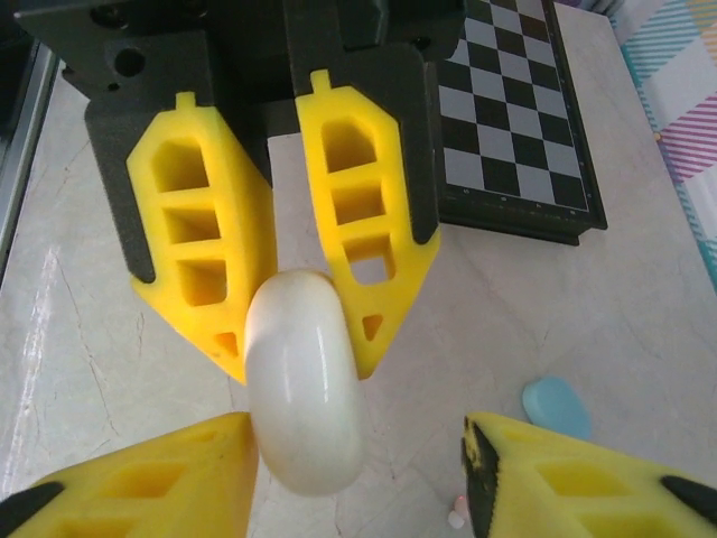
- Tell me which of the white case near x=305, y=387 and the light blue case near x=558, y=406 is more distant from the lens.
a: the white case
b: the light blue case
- b
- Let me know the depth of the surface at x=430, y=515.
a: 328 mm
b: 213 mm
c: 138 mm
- a
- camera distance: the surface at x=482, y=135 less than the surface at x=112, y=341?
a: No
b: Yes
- a
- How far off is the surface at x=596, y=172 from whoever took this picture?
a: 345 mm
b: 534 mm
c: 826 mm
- b
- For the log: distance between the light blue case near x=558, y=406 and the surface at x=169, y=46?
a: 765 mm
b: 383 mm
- b
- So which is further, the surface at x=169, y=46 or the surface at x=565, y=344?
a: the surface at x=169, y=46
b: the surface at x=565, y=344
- b
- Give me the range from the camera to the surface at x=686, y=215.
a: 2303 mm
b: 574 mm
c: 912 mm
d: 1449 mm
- b
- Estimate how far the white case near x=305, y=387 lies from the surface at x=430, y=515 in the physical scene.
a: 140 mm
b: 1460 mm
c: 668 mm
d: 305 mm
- d
